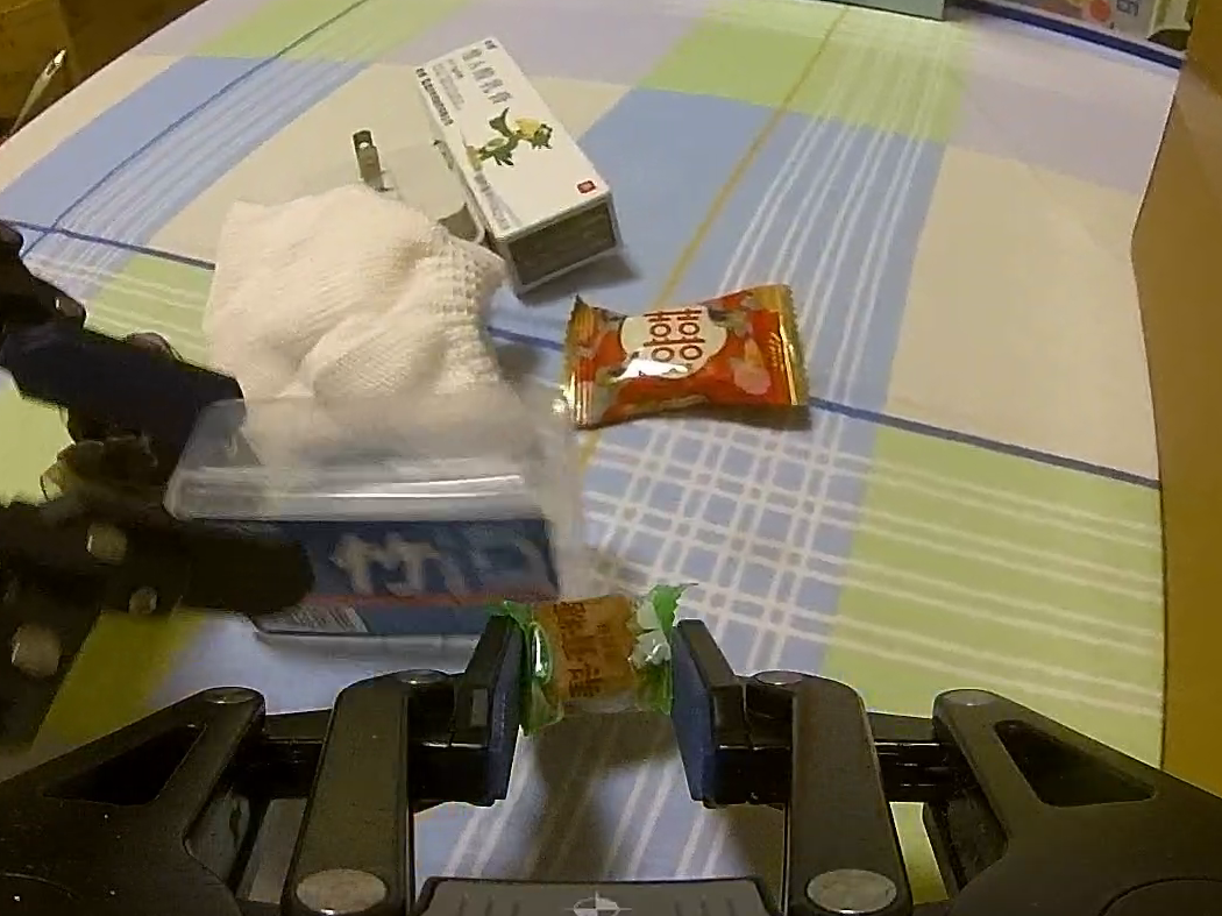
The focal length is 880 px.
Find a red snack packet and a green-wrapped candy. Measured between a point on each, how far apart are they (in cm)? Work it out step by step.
Red snack packet: pixel (684, 353), depth ≈ 23.9 cm
Green-wrapped candy: pixel (590, 655), depth ≈ 14.1 cm
Difference in the image plane ≈ 6.4 cm
Depth difference = 23.9 - 14.1 = 9.8 cm
Total distance = sqrt(difference in the image plane^2 + depth difference^2) = sqrt(6.4^2 + 9.8^2) = 11.7 cm
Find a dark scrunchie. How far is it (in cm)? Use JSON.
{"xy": [114, 460], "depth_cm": 19.1}
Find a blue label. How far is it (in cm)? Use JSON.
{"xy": [411, 545], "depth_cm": 14.3}
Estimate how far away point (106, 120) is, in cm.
41.4
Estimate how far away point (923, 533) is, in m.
0.210
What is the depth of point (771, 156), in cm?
33.6
